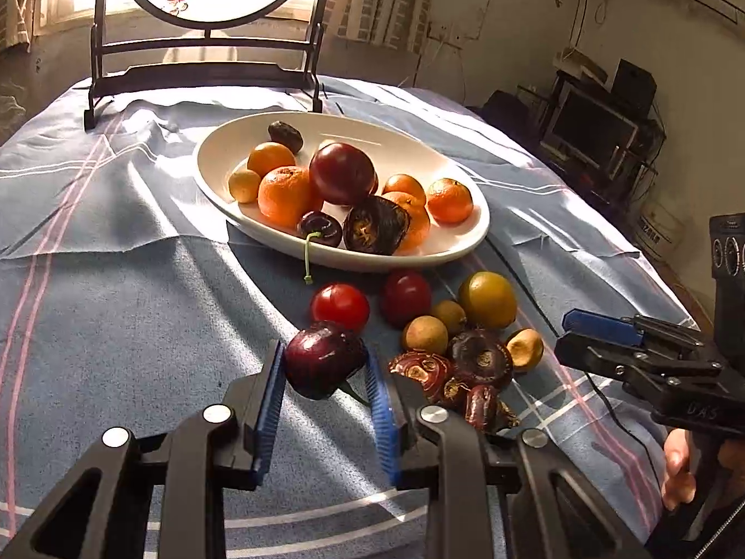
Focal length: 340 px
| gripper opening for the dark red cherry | 3.0 centimeters |
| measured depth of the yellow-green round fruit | 18.9 centimeters |
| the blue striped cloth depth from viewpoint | 16.6 centimeters |
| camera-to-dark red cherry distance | 10.8 centimeters |
